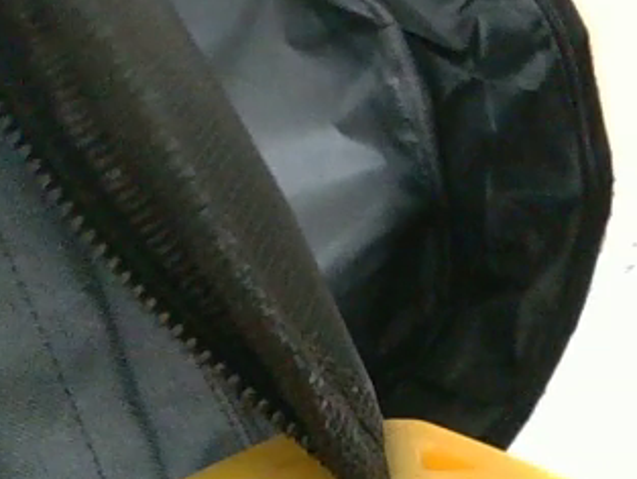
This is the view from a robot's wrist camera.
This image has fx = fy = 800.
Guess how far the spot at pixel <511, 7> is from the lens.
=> 297 mm from the camera.
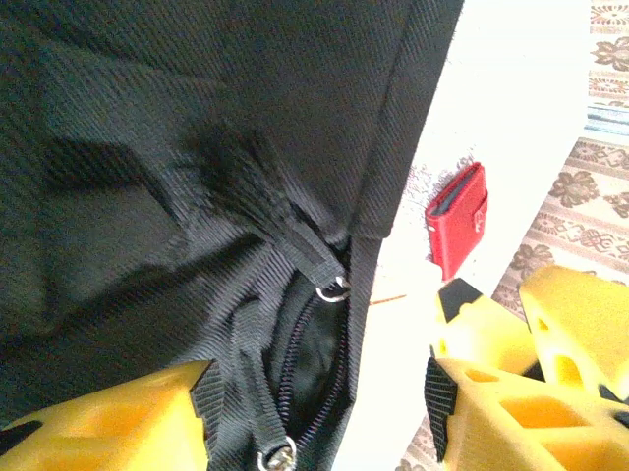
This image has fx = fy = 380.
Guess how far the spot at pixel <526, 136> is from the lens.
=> 432 mm from the camera.
